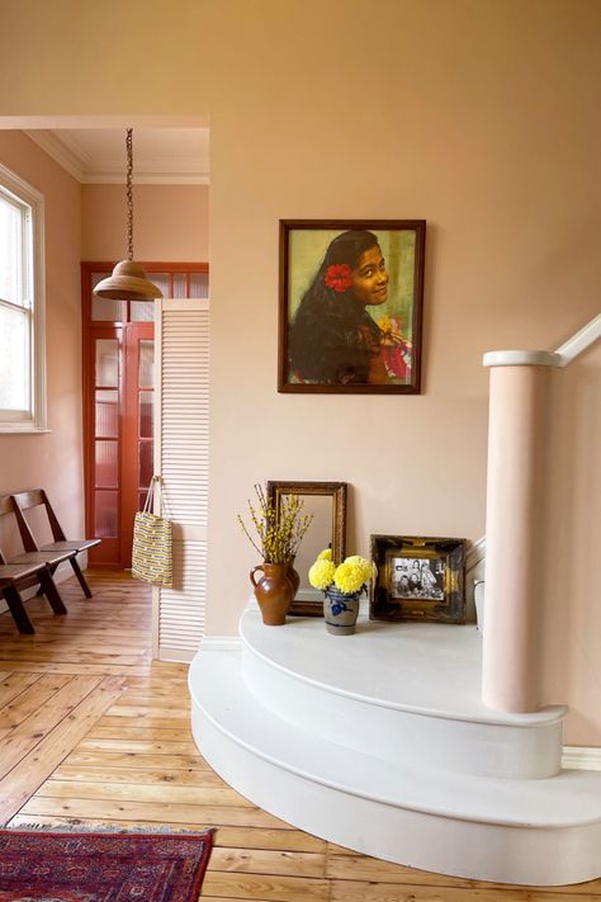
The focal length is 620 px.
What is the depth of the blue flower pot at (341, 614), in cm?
254.5
